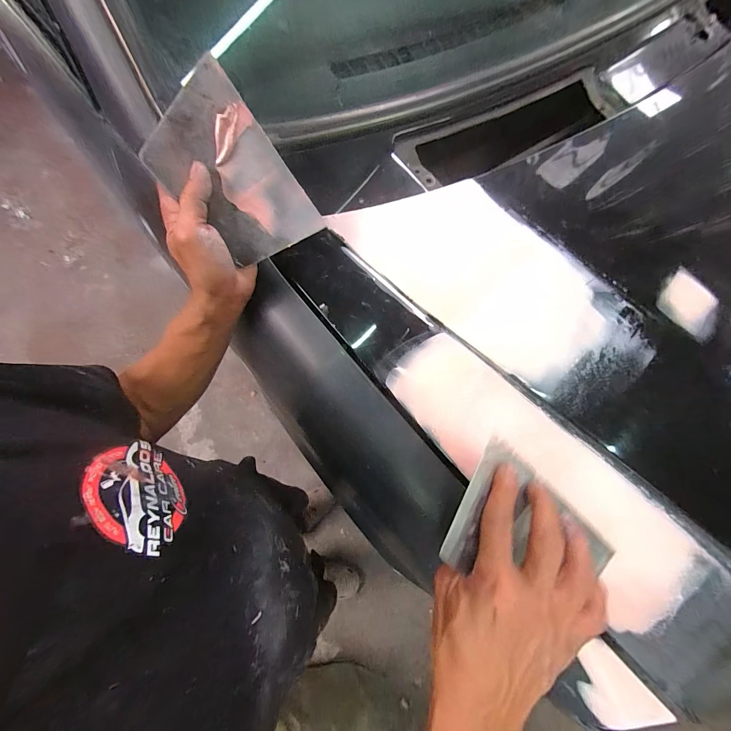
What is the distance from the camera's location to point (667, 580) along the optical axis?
1.006ft

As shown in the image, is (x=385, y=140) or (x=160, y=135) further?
(x=385, y=140)

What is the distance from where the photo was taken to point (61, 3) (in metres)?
0.335

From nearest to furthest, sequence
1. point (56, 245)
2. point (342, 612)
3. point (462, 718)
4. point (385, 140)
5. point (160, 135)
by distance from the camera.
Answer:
1. point (462, 718)
2. point (160, 135)
3. point (385, 140)
4. point (342, 612)
5. point (56, 245)

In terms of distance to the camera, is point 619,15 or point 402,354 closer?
point 402,354

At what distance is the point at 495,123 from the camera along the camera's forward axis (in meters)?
0.426

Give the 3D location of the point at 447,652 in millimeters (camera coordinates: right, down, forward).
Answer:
(52, 183, 202)

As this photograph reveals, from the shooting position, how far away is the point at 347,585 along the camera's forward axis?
115.0 centimetres

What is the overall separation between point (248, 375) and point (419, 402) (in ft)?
4.165

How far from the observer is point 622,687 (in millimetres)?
301

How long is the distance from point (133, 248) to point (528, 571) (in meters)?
2.142

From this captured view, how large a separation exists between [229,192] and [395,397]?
0.241m

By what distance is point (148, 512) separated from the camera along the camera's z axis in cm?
22.3

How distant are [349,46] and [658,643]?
72.4 cm

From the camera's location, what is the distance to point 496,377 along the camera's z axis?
1.073 feet

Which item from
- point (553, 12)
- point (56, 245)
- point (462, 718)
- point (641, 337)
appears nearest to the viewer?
point (462, 718)

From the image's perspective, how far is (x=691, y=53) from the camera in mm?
536

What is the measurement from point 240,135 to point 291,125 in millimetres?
122

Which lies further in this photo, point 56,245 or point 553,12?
point 56,245

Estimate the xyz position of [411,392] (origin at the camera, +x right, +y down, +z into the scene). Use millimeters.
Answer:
(47, 27, 323)

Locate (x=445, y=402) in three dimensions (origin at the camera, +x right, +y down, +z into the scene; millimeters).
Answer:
(82, 37, 324)

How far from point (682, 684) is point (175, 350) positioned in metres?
0.604

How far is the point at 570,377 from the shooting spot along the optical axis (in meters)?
0.326
